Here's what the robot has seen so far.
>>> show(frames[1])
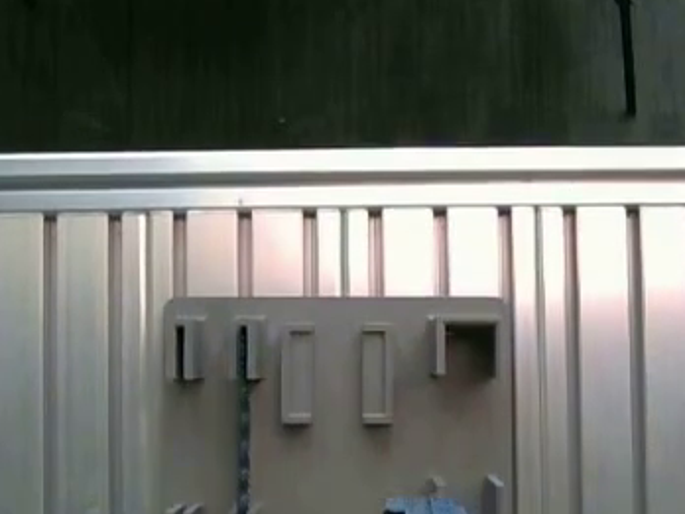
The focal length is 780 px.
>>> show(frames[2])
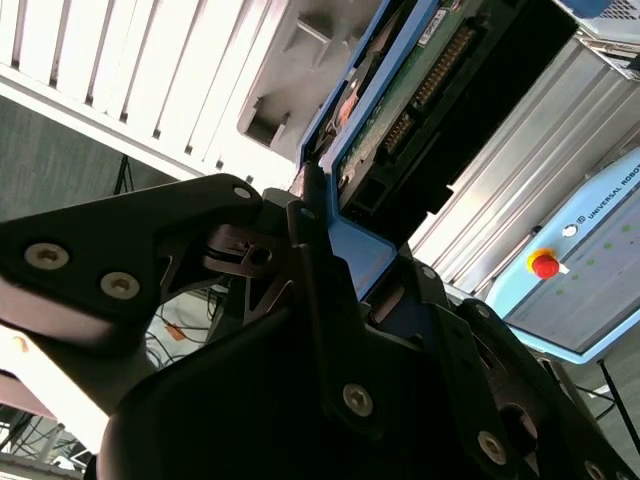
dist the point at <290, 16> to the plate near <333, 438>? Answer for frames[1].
Somewhere around 103.3cm.
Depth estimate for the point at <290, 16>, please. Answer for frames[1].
Estimated at 135.2cm.
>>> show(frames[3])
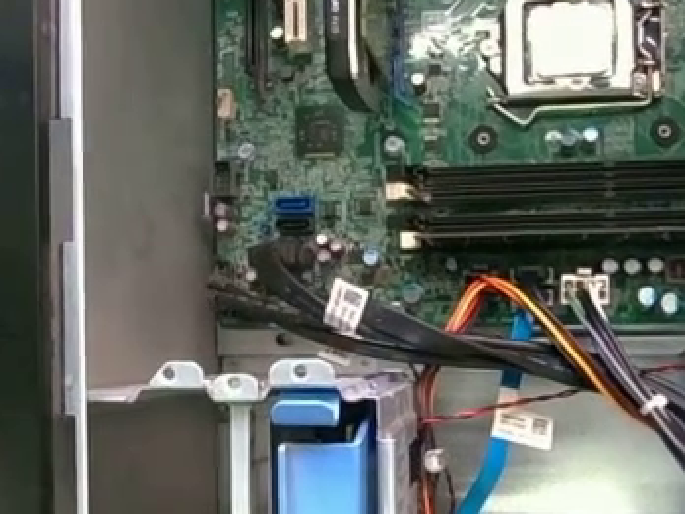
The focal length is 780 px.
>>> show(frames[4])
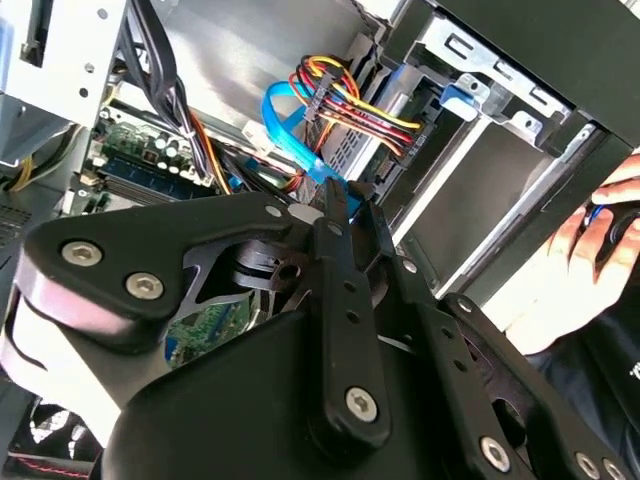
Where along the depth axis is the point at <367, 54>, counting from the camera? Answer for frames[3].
Maybe 29.6cm.
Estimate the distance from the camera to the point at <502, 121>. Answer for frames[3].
Estimated at 33.7cm.
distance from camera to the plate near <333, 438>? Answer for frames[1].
Roughly 45.0cm.
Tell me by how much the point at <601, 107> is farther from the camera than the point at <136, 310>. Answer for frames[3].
The point at <601, 107> sits 4.5cm further back.
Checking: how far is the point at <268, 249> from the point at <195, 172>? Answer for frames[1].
I'd say 6.4cm.
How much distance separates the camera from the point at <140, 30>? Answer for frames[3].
I'd say 30.1cm.
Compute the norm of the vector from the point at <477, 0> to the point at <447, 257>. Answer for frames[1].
I'd say 97.9cm.
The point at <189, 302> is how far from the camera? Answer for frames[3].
I'd estimate 33.1cm.
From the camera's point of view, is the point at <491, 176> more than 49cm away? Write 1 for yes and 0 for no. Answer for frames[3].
0
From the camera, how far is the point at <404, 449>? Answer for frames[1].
The depth is 44.8cm.
